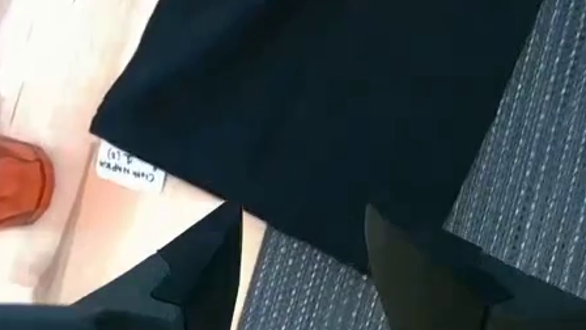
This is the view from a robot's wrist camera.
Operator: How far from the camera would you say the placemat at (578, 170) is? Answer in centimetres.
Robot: Roughly 23.0 cm from the viewpoint.
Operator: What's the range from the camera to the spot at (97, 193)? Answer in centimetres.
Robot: Its depth is about 28.1 cm.
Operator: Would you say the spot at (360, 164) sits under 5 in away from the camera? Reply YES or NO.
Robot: NO
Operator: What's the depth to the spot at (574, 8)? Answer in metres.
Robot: Around 0.237 m.
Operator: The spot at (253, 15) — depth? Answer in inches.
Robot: 10.5 in from the camera.
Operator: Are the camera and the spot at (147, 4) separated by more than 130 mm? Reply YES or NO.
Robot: YES
